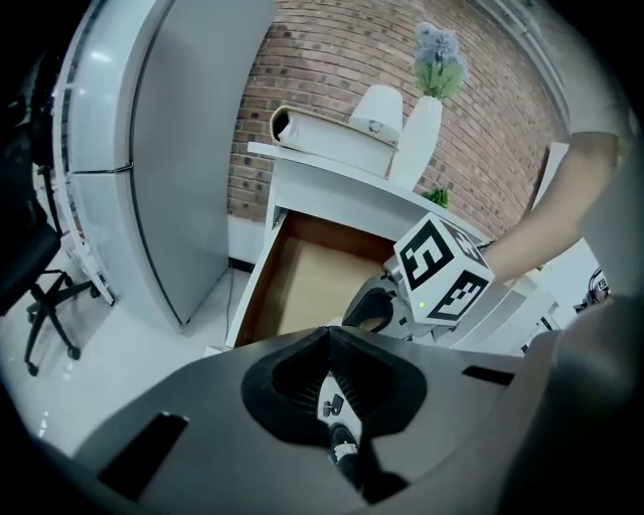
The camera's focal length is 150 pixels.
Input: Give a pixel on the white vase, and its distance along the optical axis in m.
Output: (422, 130), 0.215 m
